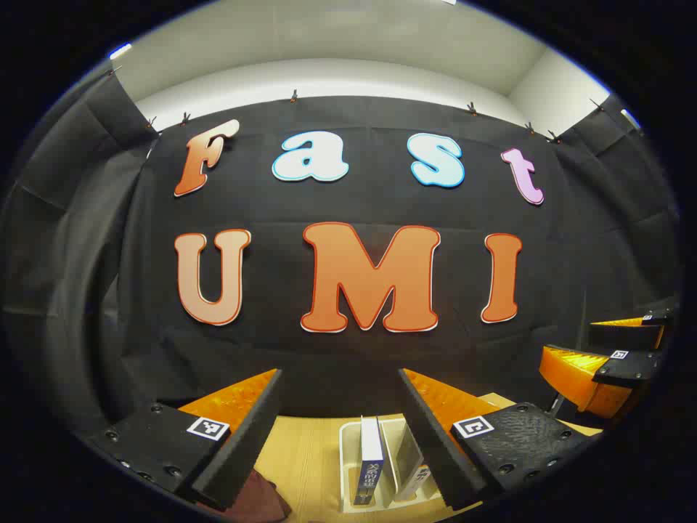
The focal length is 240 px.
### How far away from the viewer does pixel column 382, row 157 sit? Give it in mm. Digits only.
603

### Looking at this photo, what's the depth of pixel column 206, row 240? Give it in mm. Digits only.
576

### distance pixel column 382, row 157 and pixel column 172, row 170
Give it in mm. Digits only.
715

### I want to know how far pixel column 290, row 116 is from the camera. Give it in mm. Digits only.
608

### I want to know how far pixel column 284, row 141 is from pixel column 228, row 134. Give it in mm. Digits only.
224

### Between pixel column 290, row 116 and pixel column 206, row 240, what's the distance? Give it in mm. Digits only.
525

